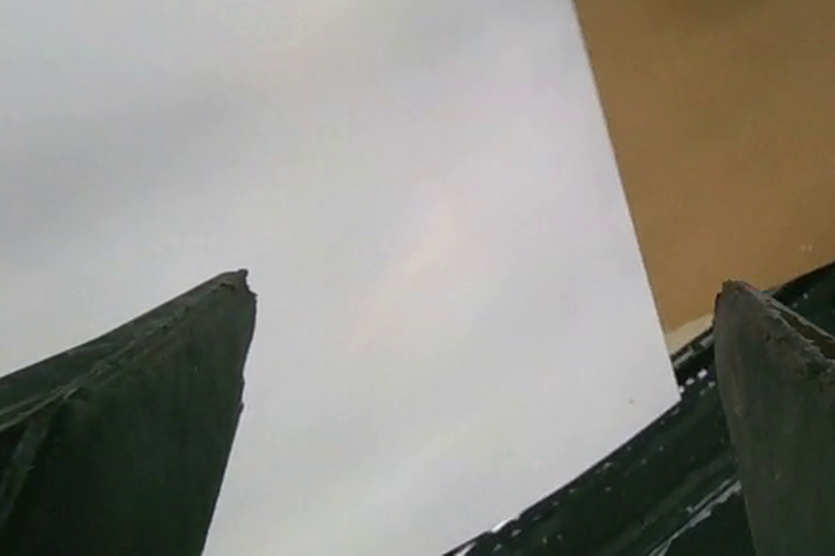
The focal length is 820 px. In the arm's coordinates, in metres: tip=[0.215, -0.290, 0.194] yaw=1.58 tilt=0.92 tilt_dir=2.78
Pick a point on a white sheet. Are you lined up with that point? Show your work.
White sheet: at (142, 27)
Where the gripper would land if lowered straight down: (301, 222)
Offset right in the picture ≈ -0.054 m
Offset up in the picture ≈ 0.069 m
Picture right, in the arm's axes = (cos(yaw), sin(yaw)) = (cos(1.58), sin(1.58)) = (-0.009, 1.000)
Picture up, in the arm's axes = (-sin(yaw), cos(yaw)) = (-1.000, -0.009)
Move = offset right × picture right + offset up × picture up = -0.054 × (-0.009, 1.000) + 0.069 × (-1.000, -0.009) = (-0.069, -0.055) m
New position = tip + move = (0.215, -0.290) + (-0.069, -0.055) = (0.146, -0.345) m
Distance to move = √((-0.069)² + (-0.055)²) = 0.088 m
Lined up (within 0.02 m)? 0.088 ≥ 0.02, so no
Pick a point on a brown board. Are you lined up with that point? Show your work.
Brown board: at (761, 52)
Where the gripper would land if lowered straight down: (301, 222)
Offset right in the picture ≈ 0.219 m
Offset up in the picture ≈ 0.076 m
Picture right, in the arm's axes = (cos(yaw), sin(yaw)) = (cos(1.58), sin(1.58)) = (-0.009, 1.000)
Picture up, in the arm's axes = (-sin(yaw), cos(yaw)) = (-1.000, -0.009)
Move = offset right × picture right + offset up × picture up = 0.219 × (-0.009, 1.000) + 0.076 × (-1.000, -0.009) = (-0.078, 0.218) m
New position = tip + move = (0.215, -0.290) + (-0.078, 0.218) = (0.137, -0.072) m
Distance to move = √((-0.078)² + 0.218²) = 0.232 m
Lined up (within 0.02 m)? 0.232 ≥ 0.02, so no
